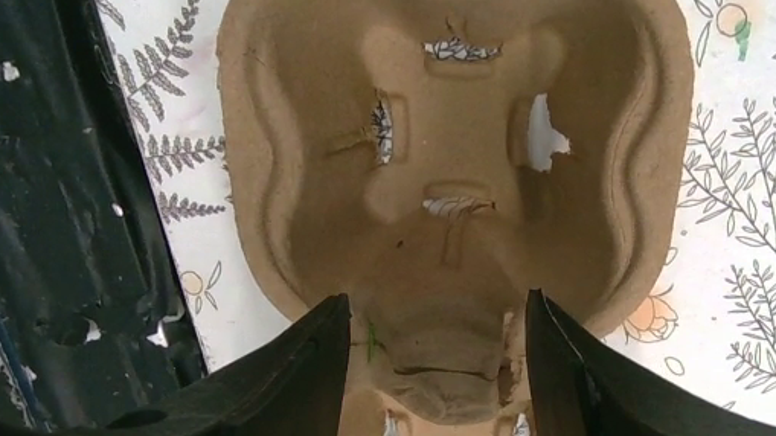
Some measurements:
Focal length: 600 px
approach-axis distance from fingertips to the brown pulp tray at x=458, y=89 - 59 mm
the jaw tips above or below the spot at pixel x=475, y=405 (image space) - Above
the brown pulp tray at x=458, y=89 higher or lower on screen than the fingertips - Higher
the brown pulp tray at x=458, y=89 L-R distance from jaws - Right 5 mm
